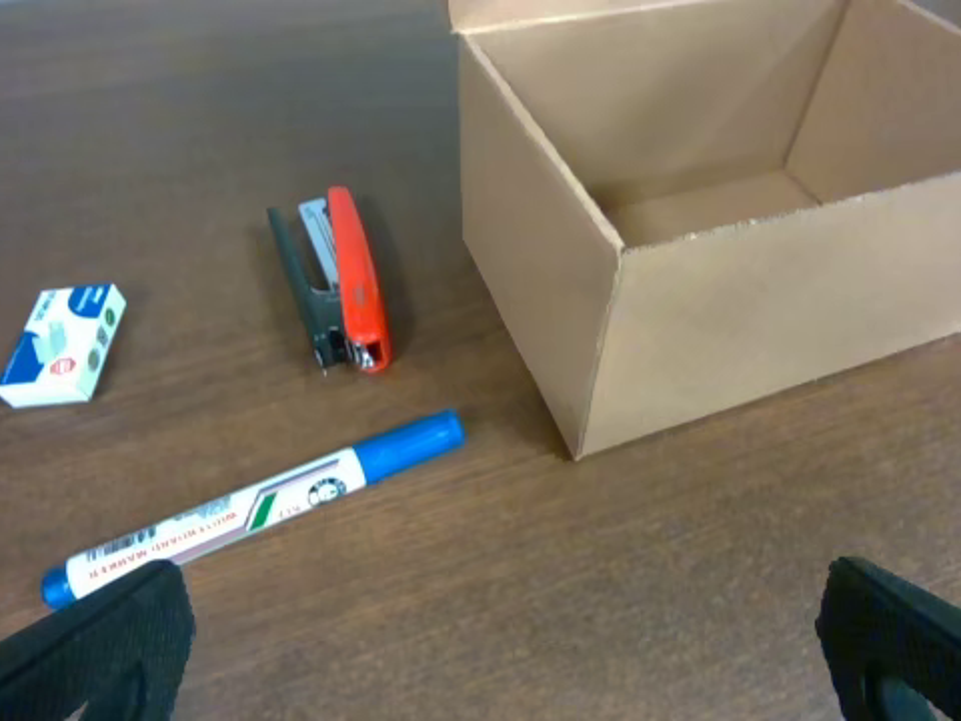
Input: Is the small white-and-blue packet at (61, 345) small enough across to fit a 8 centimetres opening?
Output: Yes
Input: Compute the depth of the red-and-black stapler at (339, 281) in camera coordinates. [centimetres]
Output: Roughly 27 centimetres
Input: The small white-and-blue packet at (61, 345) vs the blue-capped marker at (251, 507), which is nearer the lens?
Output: The blue-capped marker
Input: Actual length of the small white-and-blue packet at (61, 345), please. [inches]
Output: Roughly 2 inches
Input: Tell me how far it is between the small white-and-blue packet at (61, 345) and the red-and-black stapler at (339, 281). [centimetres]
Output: Roughly 11 centimetres
